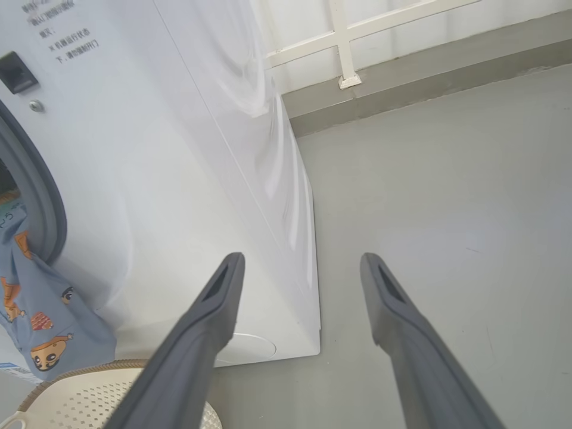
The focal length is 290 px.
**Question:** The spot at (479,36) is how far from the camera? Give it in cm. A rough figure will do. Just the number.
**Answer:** 86

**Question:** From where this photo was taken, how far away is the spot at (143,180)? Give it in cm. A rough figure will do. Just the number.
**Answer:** 21

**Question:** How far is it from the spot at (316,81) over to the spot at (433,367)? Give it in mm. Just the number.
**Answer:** 1000

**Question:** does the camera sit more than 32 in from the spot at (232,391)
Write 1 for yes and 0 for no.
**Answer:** 0

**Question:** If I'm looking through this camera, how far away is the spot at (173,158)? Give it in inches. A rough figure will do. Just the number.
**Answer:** 8

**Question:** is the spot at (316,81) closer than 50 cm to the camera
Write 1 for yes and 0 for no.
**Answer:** 0

